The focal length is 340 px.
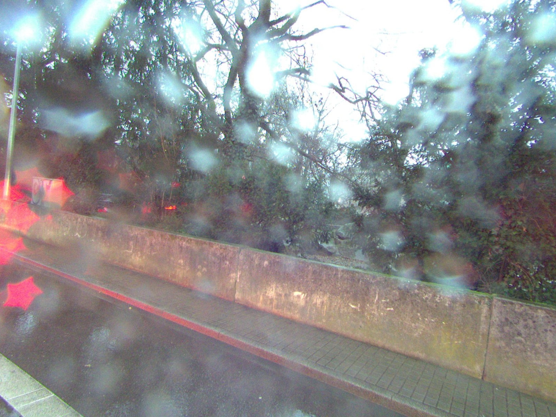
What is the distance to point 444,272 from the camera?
537cm

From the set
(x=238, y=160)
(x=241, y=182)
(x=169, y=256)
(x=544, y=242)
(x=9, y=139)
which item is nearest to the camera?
(x=544, y=242)

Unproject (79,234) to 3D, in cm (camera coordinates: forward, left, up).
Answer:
(758, 429, -54)

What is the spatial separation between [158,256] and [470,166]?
219 inches

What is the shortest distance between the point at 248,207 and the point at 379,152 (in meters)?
2.49

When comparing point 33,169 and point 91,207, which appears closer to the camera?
point 91,207

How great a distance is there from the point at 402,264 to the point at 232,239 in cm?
306

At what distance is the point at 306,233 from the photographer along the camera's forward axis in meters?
6.09

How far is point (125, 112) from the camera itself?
28.3 ft

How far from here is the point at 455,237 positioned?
17.8 feet

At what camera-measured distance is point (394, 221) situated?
581cm

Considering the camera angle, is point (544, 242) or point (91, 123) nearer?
point (544, 242)

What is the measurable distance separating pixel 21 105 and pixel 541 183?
1610cm

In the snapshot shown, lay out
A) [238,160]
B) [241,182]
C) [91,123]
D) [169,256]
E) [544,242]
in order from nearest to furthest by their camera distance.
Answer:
1. [544,242]
2. [169,256]
3. [241,182]
4. [238,160]
5. [91,123]

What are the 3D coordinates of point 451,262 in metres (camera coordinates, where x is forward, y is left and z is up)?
(5.31, -2.76, -0.83)

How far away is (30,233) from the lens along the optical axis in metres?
8.82

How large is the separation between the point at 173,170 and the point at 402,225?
619 cm

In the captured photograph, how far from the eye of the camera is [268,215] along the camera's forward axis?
6.04m

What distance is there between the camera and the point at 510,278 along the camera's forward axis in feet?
16.3

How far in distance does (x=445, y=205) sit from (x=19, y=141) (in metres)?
14.4

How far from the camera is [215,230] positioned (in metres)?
7.15

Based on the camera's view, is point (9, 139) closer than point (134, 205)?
No

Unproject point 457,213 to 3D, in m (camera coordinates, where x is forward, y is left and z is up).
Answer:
(5.36, -2.88, -0.08)
